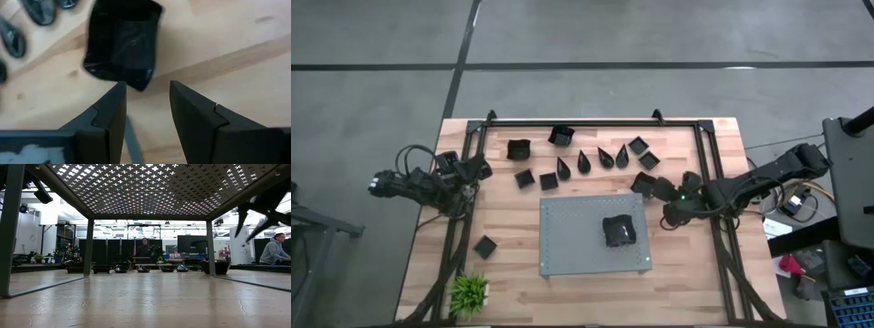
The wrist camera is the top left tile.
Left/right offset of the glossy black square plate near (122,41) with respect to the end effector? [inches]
Centering the tool tip on the glossy black square plate near (122,41) calls for a sideways translation of 1.0 inches to the left.
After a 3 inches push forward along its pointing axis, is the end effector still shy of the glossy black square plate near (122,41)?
yep
